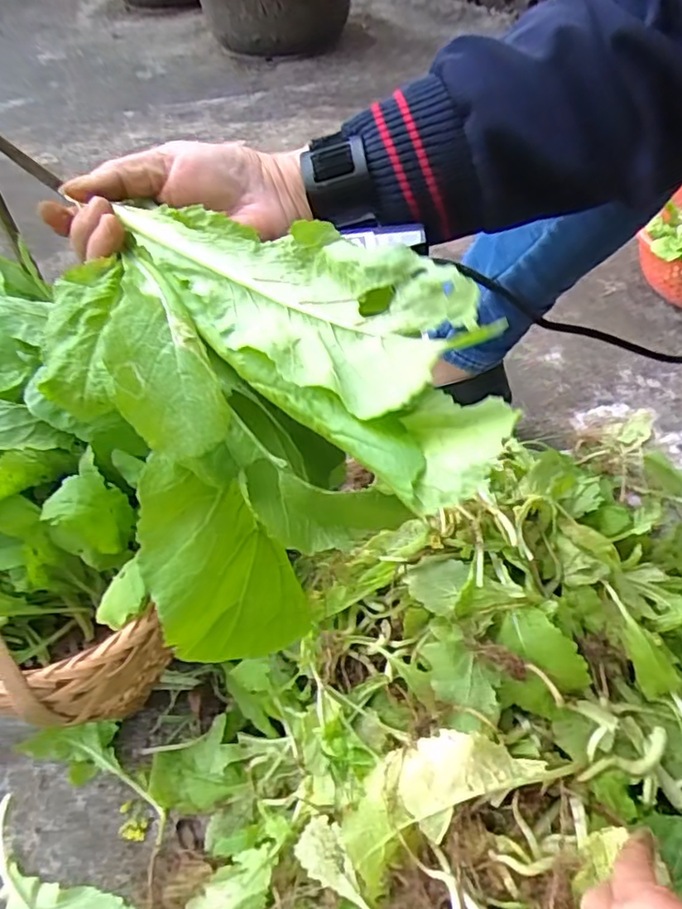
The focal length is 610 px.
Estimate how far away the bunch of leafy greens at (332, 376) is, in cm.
29.0
